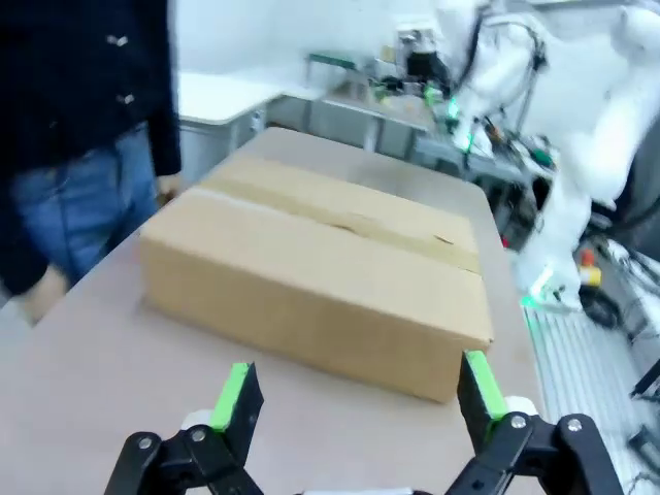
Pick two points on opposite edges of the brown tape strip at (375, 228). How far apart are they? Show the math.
Actual size: about 32.7 cm
Endpoints: (221, 180), (477, 260)
Size in pixels = sqrt((477 - 221)^2 + (260 - 180)^2) = 268 px
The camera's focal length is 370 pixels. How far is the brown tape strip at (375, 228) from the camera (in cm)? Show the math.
Depth = focal length * actual size / size in pixels = 370 * 32.7 / 268 = 45.1 cm
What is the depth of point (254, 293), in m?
0.34
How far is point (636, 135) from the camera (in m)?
0.54
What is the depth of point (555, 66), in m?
2.47
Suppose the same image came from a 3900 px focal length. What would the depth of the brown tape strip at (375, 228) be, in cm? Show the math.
Depth = focal length * actual size / size in pixels = 3900 * 32.7 / 268 = 475.9 cm
